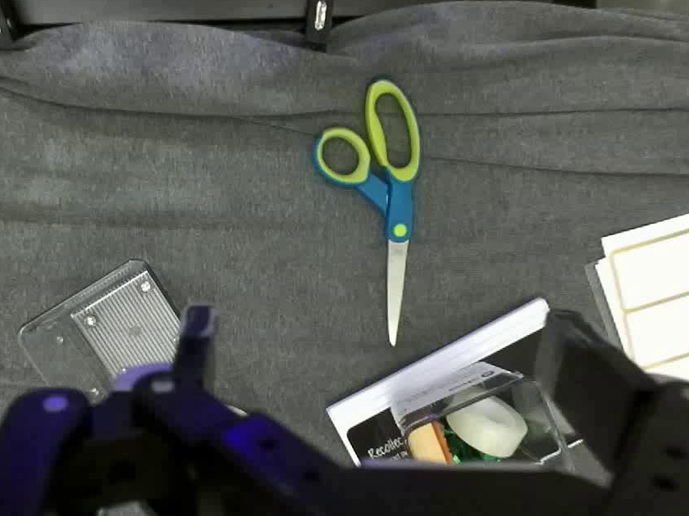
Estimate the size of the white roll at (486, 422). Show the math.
Actual span: about 4.6 cm
Edge pixels: (464, 407), (519, 446)
Span in pixels = sqrt((519 - 464)^2 + (446 - 407)^2) = 67 px
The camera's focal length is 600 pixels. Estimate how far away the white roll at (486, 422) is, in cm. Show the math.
Distance = focal length * actual span / span in pixels = 600 * 4.6 / 67 = 41.2 cm
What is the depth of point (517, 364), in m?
0.485
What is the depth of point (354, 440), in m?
0.492
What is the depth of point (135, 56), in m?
0.447
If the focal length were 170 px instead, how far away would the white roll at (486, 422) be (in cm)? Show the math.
Distance = focal length * actual span / span in pixels = 170 * 4.6 / 67 = 11.7 cm
